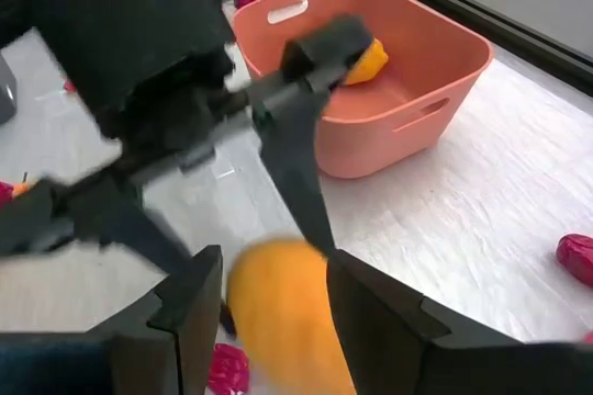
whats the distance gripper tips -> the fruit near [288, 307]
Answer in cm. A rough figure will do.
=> around 4 cm
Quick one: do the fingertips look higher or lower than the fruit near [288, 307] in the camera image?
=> higher
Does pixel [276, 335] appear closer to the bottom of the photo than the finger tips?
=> yes
